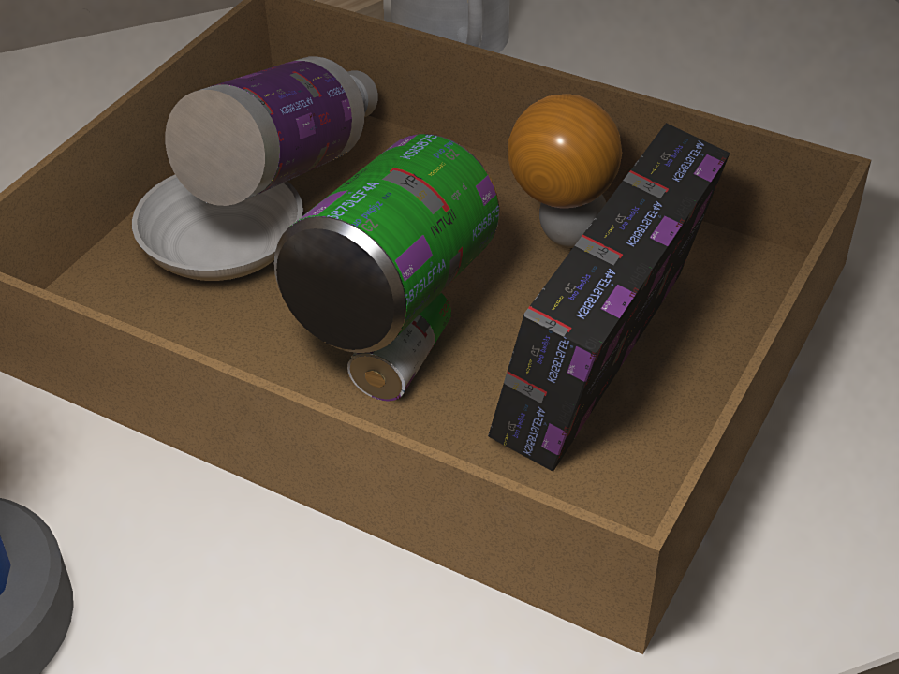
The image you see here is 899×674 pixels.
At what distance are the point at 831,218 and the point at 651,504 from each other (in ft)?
0.587

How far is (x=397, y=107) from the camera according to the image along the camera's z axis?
0.888 metres

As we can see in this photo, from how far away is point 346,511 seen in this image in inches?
25.85

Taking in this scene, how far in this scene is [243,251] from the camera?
80.1 cm

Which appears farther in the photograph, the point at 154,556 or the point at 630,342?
the point at 630,342

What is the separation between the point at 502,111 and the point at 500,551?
331mm

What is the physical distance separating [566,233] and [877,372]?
0.613ft

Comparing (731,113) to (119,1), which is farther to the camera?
(119,1)

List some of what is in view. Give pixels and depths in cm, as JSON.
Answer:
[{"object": "battery", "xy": [402, 356], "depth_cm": 70.2}, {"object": "bowl", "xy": [213, 230], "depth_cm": 81.5}]

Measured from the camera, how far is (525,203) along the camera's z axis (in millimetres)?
837

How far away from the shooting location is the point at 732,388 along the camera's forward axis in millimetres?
723

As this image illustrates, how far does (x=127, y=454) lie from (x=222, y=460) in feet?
0.171

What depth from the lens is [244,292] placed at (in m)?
0.781

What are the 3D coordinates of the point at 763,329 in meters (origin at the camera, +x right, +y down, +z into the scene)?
(0.173, -0.004, 0.755)

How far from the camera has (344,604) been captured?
24.81 inches

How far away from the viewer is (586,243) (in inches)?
25.87

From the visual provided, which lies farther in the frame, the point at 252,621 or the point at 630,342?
the point at 630,342

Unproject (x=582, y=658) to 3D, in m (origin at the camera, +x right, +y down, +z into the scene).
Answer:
(0.059, 0.142, 0.608)
